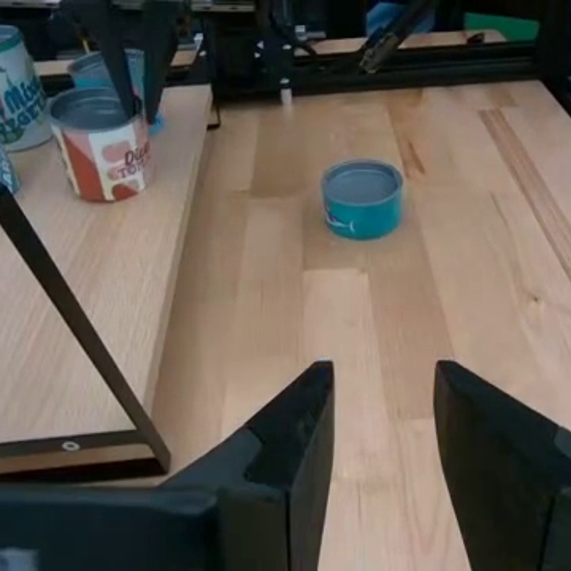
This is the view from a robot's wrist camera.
In the picture, is moving to the pink-labelled can at (102,140) from the centre a move towards or away from the left edge?
Towards

In image coordinates where x increases rightward, what sign, positive or negative, does the horizontal displacement from the teal can at (364,183) to the pink-labelled can at (102,140) have?
Negative

